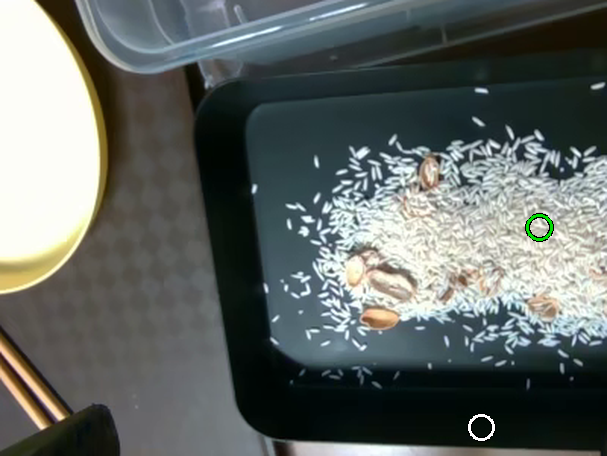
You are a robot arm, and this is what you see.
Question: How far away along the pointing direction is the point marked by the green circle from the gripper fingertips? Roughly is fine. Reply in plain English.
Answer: I'd say 16 centimeters.

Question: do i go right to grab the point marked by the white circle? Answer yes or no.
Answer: Yes

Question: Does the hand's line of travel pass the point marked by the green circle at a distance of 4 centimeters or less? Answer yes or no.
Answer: No

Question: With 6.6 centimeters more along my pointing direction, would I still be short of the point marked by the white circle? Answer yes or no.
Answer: Yes

